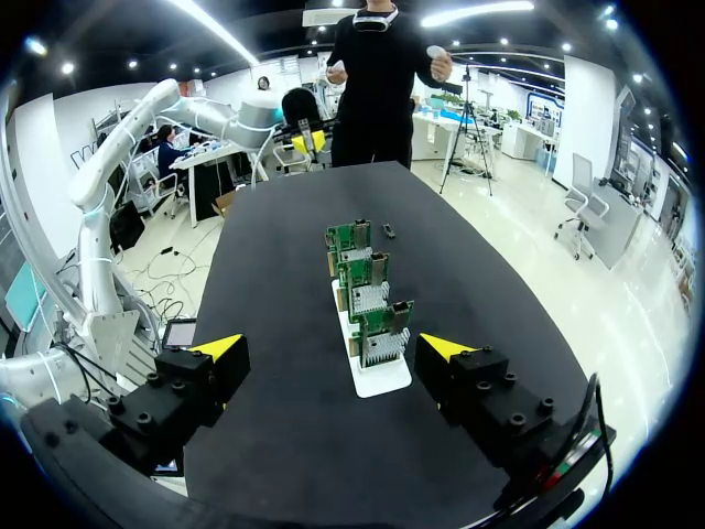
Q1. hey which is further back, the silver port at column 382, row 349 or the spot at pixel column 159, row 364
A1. the silver port at column 382, row 349

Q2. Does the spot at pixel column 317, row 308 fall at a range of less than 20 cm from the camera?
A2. no

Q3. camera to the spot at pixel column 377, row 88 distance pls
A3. 81.1 cm

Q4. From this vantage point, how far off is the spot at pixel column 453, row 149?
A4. 226.5 cm

